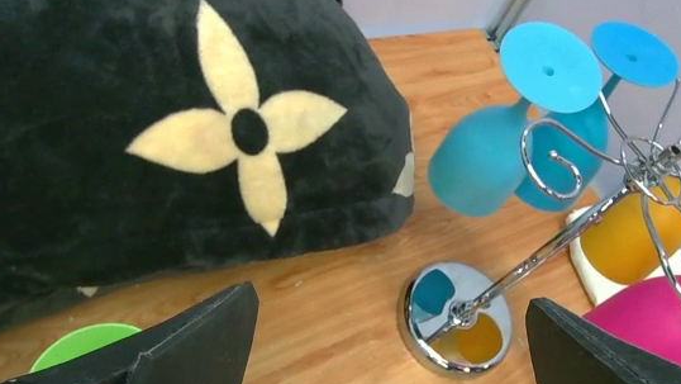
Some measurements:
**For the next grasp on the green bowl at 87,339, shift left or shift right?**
left

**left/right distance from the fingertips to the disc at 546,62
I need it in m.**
right 0.101

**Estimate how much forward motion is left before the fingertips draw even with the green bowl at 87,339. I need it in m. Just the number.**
0.071

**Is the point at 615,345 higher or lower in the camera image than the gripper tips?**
lower

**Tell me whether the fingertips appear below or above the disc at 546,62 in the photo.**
below

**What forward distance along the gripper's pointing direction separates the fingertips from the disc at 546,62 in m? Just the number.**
0.233

